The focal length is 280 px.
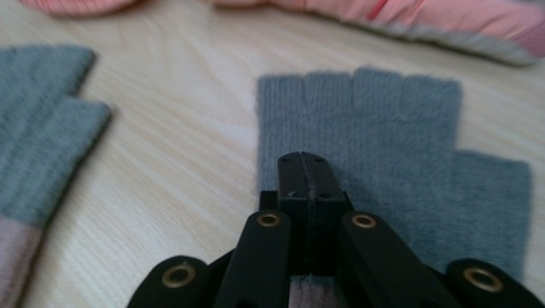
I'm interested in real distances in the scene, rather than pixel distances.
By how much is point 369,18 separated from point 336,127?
0.067 meters

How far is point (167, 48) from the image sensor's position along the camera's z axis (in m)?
0.165

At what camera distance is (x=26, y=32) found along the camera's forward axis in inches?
7.19

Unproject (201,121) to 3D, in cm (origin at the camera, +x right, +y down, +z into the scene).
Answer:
(-3.7, -1.7, 14.4)

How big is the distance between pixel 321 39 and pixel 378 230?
122 millimetres

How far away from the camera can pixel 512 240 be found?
104mm

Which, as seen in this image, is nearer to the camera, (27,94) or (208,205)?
(208,205)

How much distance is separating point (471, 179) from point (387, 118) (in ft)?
0.129

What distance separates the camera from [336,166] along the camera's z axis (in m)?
0.107

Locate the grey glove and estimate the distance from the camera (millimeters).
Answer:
(386, 128), 112 millimeters

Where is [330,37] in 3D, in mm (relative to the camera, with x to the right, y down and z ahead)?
(33, -65, 156)

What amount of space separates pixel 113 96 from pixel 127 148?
35mm

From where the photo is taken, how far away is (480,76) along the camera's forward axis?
0.138 metres

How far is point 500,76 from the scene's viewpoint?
136mm

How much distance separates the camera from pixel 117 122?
0.149 metres

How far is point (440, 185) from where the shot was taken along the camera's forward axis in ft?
0.311
